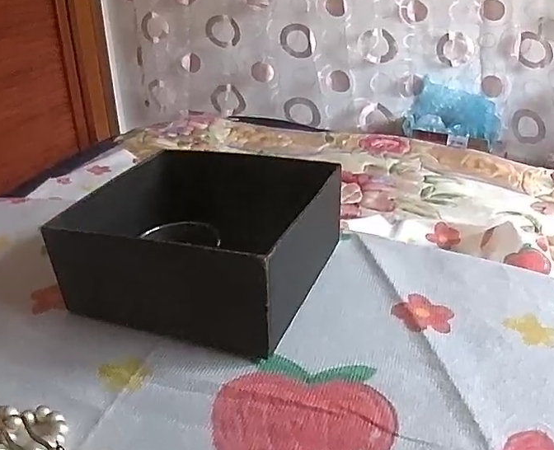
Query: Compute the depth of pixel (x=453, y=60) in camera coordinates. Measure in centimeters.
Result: 191.5 centimeters
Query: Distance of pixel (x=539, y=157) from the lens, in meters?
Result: 1.888 meters
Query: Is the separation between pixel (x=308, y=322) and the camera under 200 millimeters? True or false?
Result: False
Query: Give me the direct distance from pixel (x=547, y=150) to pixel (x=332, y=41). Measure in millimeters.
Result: 955 millimeters
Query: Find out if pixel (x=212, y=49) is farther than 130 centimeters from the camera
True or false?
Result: True
